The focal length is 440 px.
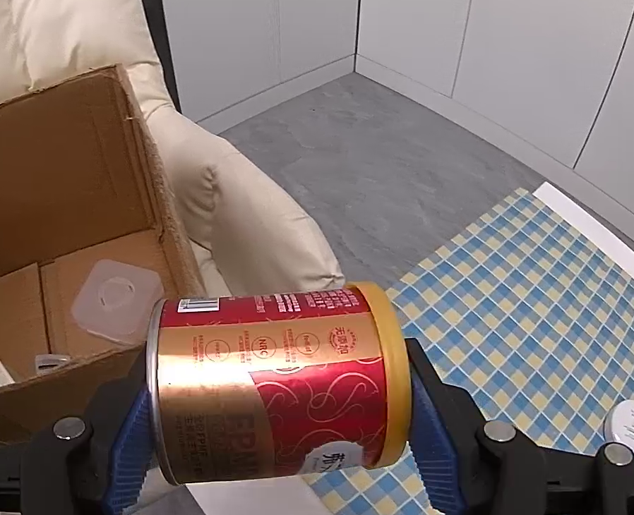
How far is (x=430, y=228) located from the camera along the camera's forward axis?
1105mm

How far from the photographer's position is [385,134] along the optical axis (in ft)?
4.41

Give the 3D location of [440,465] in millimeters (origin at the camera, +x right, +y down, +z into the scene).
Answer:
(26, 43, 80)

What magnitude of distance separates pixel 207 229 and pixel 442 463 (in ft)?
1.32

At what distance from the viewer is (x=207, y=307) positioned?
0.11 metres

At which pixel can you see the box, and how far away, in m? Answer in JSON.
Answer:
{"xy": [8, 181], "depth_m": 0.346}

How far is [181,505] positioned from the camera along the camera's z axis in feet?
2.17

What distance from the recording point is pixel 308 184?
1.19 meters

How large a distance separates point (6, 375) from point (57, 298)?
0.428 ft

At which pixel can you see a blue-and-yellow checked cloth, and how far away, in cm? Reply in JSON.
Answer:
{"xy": [559, 295], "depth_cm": 41.3}

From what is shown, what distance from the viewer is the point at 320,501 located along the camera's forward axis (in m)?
0.29

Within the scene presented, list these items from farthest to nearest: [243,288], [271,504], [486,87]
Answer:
[486,87]
[243,288]
[271,504]

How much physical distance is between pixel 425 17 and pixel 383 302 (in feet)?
4.61

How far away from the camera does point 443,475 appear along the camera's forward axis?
0.08m

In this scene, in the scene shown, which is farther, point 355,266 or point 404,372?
point 355,266

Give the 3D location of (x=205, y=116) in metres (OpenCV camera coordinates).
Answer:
(-0.334, -0.427, 1.240)

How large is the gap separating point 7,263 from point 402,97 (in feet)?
4.61

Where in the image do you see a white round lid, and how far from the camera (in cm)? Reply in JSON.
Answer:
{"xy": [628, 420], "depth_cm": 30.8}

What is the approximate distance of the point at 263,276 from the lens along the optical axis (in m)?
0.39

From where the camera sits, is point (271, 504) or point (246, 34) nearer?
point (271, 504)
